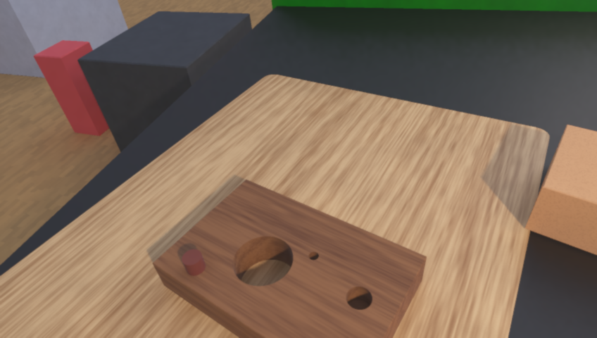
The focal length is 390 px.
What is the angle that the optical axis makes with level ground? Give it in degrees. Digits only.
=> 40
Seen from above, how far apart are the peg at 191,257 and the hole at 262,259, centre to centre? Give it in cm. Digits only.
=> 5.3
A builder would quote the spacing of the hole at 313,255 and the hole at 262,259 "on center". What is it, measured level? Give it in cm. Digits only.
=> 4.0
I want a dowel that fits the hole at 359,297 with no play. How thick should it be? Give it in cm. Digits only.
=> 1.8
